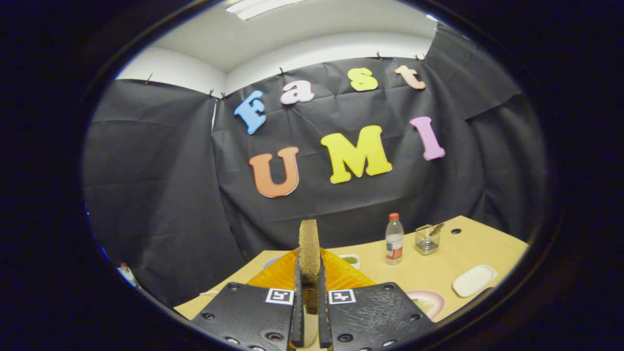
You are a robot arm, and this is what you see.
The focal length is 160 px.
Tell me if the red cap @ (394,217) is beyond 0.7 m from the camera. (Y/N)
N.
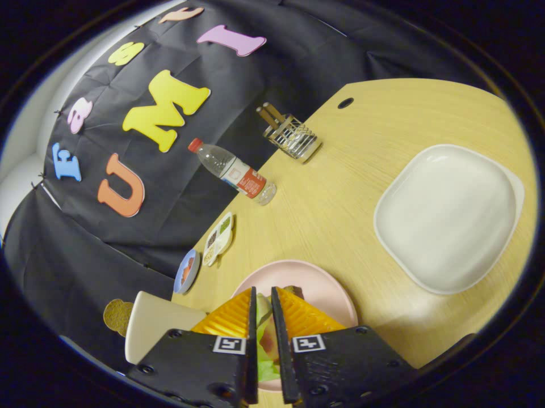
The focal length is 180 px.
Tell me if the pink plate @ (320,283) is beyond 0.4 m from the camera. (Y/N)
N.
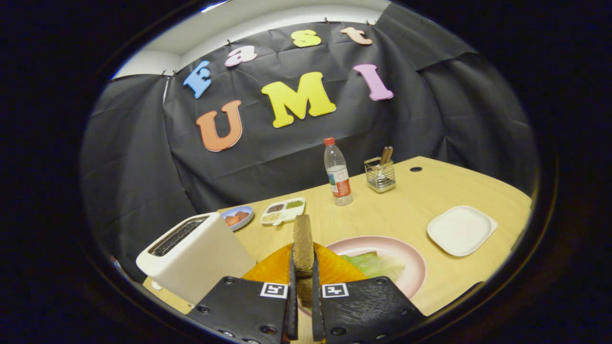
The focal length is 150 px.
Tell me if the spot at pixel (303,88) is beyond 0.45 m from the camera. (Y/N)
Y.
